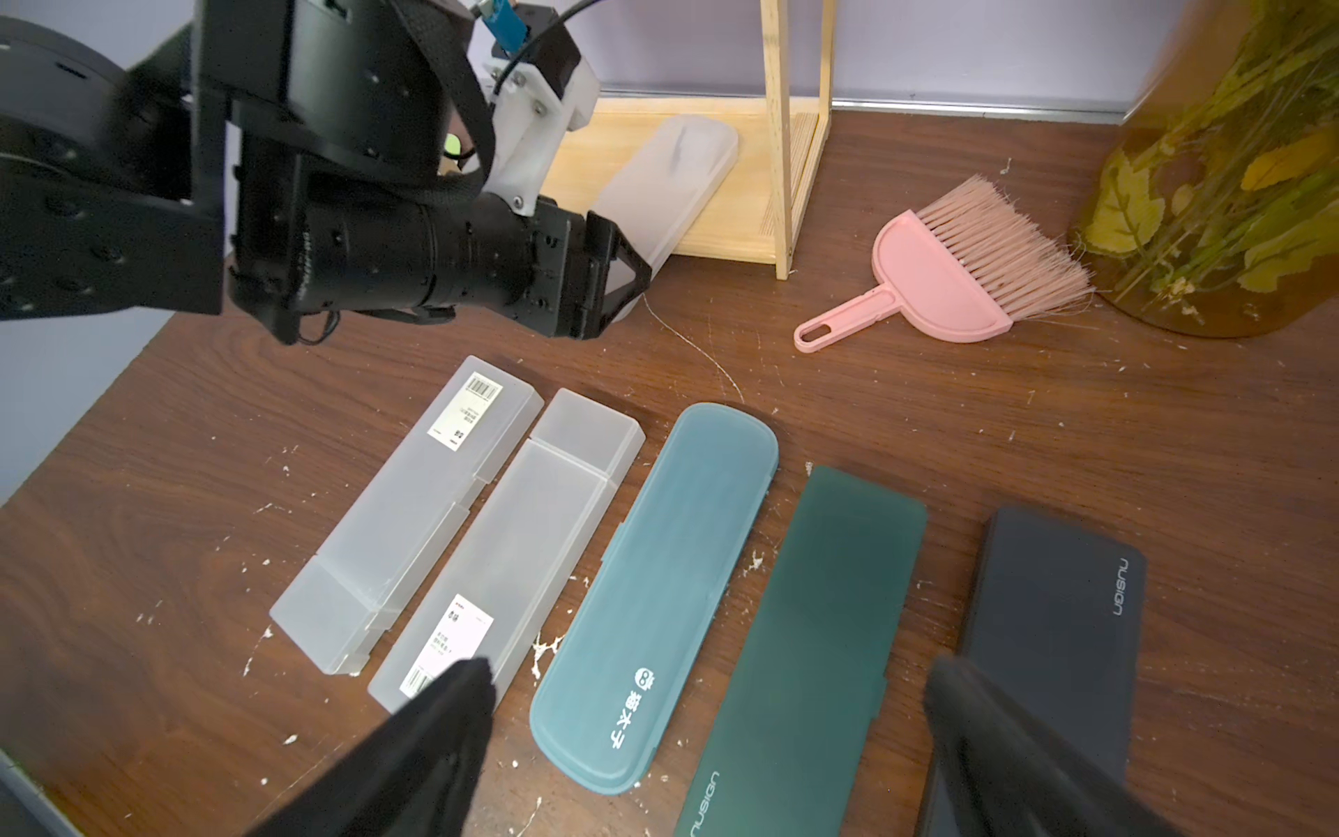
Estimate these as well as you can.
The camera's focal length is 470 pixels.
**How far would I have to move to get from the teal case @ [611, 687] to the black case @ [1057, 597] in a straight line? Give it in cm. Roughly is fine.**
24

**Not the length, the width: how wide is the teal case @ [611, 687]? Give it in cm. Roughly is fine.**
8

